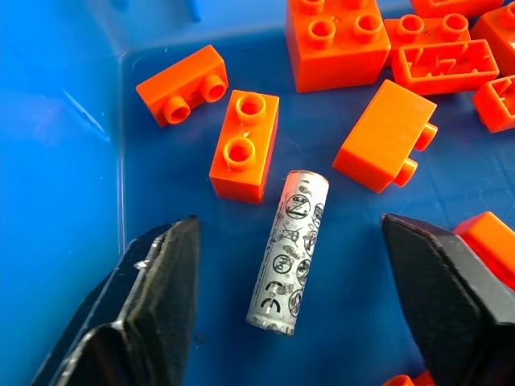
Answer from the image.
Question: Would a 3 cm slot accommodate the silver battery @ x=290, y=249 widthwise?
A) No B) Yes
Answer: B

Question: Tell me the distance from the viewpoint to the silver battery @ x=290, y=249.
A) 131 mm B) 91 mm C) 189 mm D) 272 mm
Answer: B

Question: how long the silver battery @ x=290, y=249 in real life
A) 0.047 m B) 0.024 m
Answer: A

